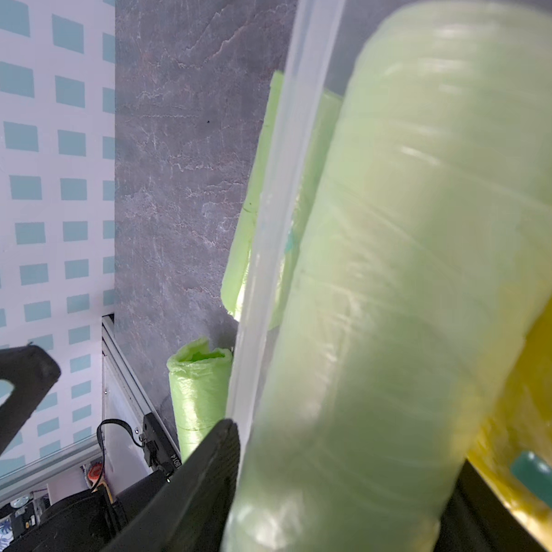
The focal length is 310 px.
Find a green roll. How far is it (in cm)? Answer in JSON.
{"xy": [198, 366], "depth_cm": 24.5}
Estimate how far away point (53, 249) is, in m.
0.45
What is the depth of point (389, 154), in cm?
5.7
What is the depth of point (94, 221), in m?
0.47
